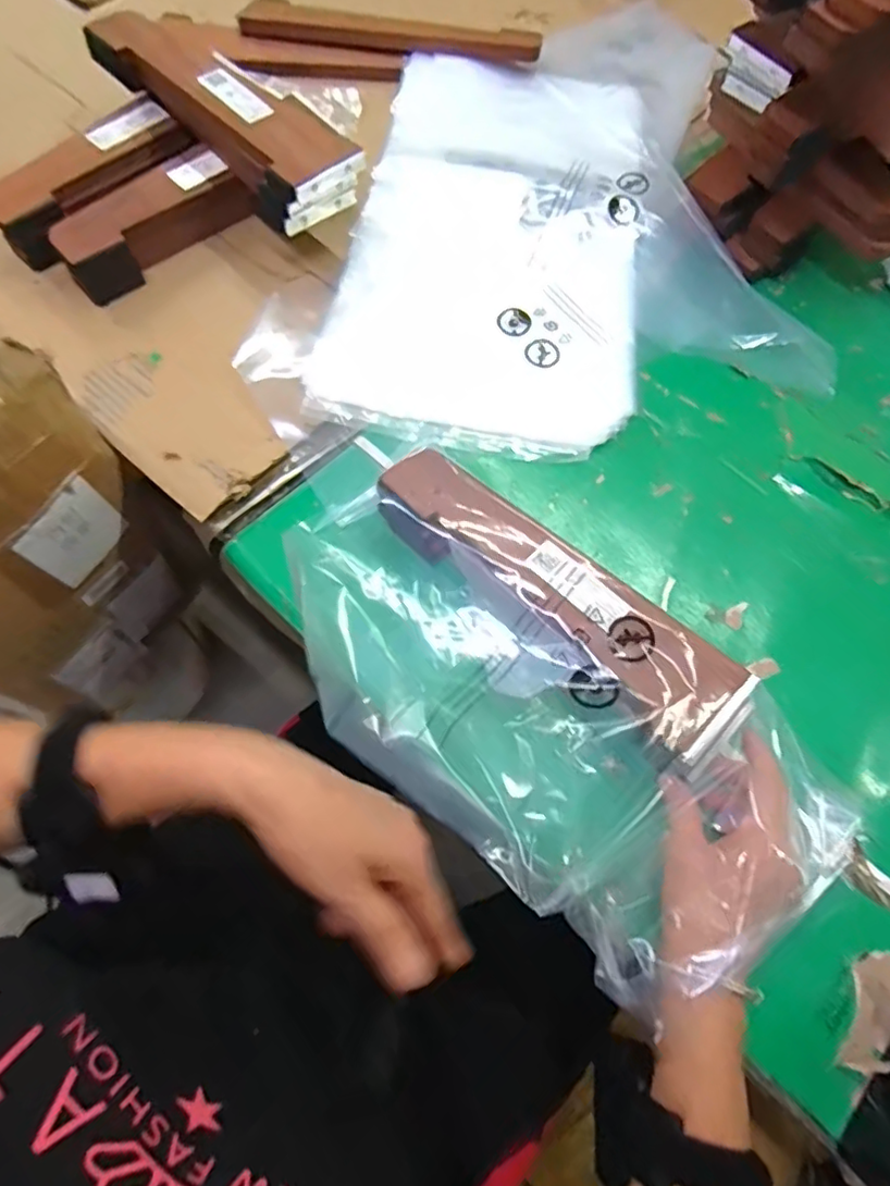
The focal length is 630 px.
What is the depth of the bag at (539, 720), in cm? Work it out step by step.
Edge pixels: (291, 528), (757, 964)
True size ≈ 44.9 cm
Apparent size = √((757 − 291)² + (964 − 528)²) = 638 px
Depth = focal length × true size / apparent size = 630 × 44.9 / 638 = 44.3 cm
